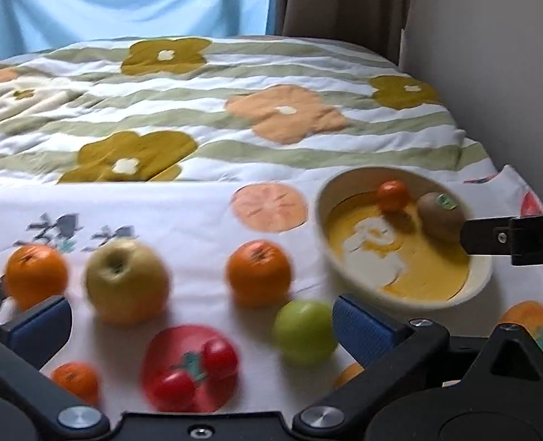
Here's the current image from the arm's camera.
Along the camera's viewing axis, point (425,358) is 3in out.
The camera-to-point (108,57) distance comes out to 46in.
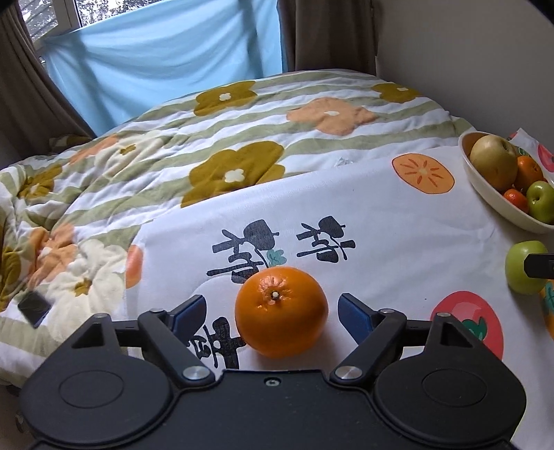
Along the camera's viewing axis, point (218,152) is 27in out.
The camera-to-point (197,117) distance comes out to 35in.
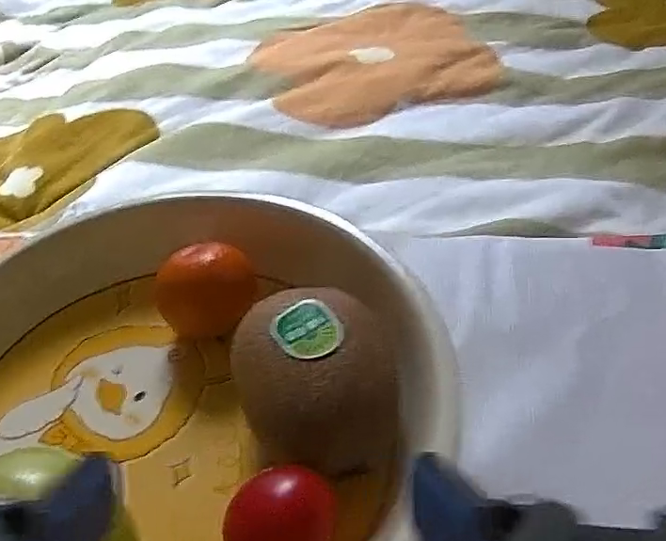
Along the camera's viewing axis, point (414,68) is 30in out.
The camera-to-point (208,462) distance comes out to 9in.
